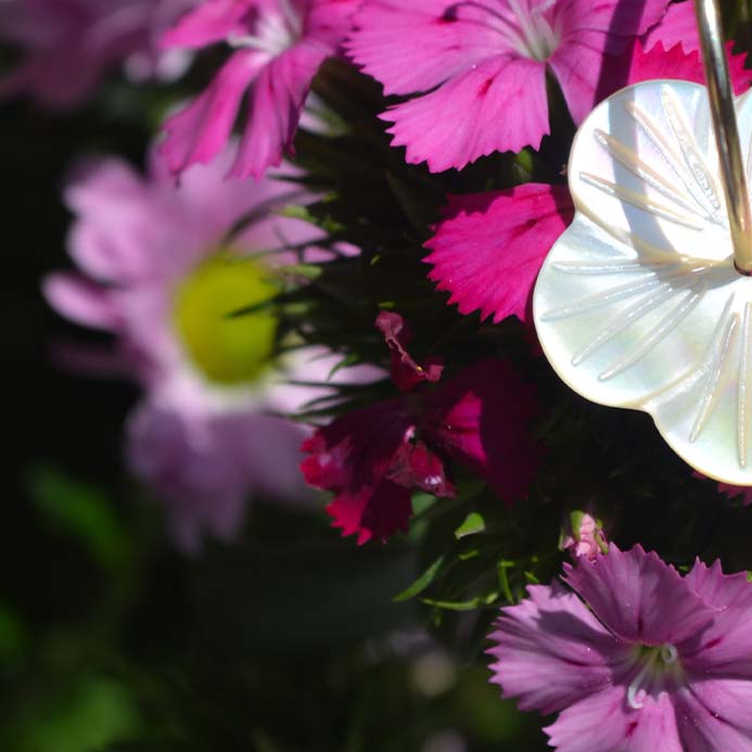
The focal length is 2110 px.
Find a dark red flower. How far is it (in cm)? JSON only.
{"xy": [421, 441], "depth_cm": 17.7}
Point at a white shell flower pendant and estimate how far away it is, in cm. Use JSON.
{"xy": [719, 317], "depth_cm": 16.6}
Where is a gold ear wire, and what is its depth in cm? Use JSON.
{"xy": [716, 80], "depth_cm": 16.1}
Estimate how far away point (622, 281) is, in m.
0.167
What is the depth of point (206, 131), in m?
0.192
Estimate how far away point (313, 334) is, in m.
0.206
